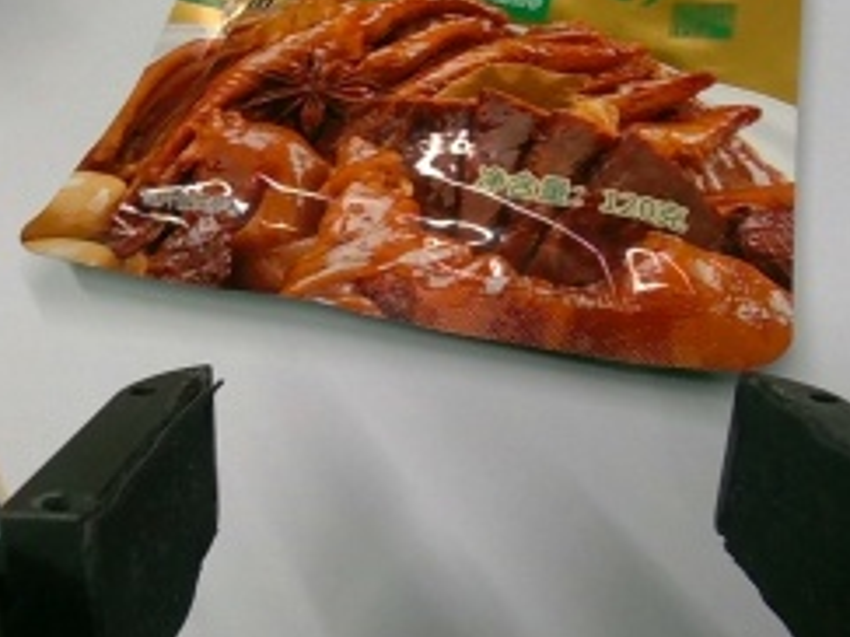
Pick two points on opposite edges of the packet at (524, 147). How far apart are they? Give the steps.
Physical size ≈ 16.3 cm
Endpoints: (102, 135), (791, 155)
Size in the image = sqrt((791 - 102)^2 + (155 - 135)^2) = 689 px
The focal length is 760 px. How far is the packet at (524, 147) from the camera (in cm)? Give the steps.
Depth = focal length * physical size / size in the image = 760 * 16.3 / 689 = 18.0 cm
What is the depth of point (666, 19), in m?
0.187
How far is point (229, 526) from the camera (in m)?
0.142
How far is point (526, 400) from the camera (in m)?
0.144
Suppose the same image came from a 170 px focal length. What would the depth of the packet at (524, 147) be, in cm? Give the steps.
Depth = focal length * physical size / size in the image = 170 * 16.3 / 689 = 4.0 cm
